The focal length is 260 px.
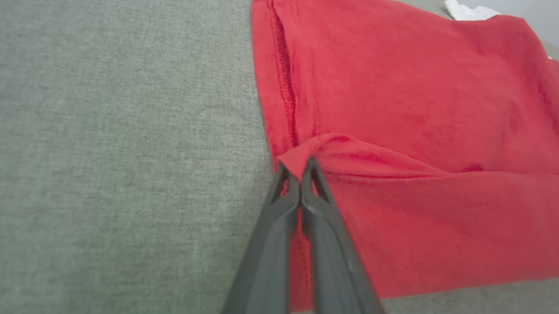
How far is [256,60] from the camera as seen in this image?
14.1 centimetres

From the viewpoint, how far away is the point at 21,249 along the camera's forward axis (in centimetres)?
8.3

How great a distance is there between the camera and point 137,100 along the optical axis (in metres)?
0.11

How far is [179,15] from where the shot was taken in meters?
0.14

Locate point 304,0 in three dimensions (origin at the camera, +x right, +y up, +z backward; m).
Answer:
(0.017, 0.108, -0.174)

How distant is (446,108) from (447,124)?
15 mm

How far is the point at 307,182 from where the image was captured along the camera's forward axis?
0.09 metres

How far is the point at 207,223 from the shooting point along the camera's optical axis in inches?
4.01

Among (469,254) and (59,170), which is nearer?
(59,170)

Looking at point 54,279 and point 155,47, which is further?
point 155,47

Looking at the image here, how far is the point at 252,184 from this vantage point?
4.44 inches

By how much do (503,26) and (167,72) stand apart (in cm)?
28.2

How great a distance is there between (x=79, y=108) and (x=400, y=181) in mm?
150

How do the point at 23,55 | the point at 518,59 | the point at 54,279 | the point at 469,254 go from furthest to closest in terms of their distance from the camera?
the point at 518,59, the point at 469,254, the point at 23,55, the point at 54,279

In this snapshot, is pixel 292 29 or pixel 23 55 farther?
pixel 292 29

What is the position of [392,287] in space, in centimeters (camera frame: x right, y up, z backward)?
(5.3, -6.1, -11.6)

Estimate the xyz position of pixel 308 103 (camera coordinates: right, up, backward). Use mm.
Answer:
(16, 29, -136)

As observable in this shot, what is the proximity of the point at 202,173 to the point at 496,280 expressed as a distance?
16.7 cm

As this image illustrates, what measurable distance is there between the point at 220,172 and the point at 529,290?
0.19 metres

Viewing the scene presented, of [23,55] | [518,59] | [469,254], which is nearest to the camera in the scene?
[23,55]

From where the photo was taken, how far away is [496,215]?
13.4 cm

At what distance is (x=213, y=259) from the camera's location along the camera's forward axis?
0.10 metres

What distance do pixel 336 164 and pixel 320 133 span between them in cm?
1.9
